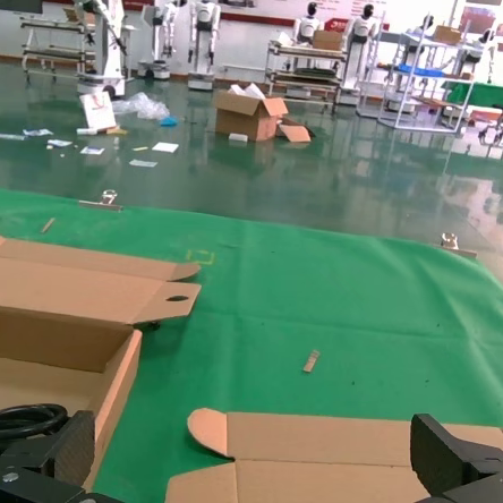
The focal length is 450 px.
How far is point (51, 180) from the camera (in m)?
2.831
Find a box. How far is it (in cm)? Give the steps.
Location: (243, 114)
Edges: (216, 113), (276, 120)
Apparent size = sqrt((276 - 216)**2 + (120 - 113)**2) = 60 px
Real size ~ 57.1 cm
Distance = focal length * real size / apparent size = 450 * 57.1 / 60 = 428.2 cm
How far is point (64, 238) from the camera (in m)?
0.631
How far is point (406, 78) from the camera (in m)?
5.054
